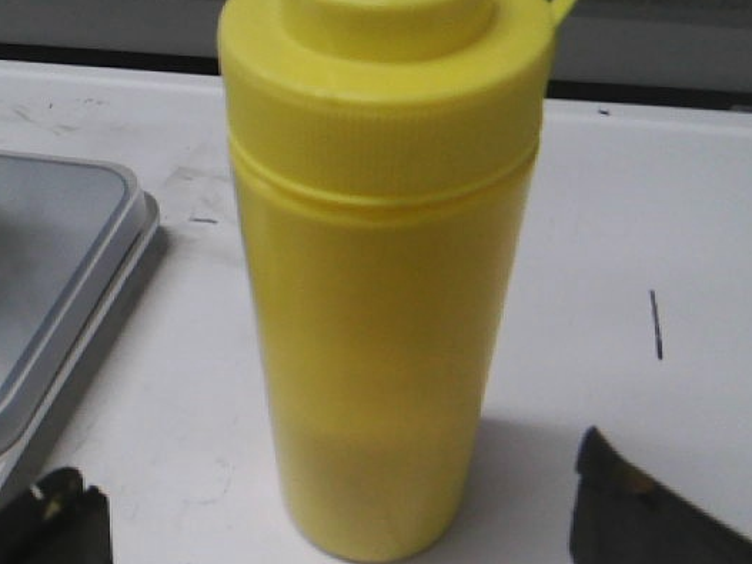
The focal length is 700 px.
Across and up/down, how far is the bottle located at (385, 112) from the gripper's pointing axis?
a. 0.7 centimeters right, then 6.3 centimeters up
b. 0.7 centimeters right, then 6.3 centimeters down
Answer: a
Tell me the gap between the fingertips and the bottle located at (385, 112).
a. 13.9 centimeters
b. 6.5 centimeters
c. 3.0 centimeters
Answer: b
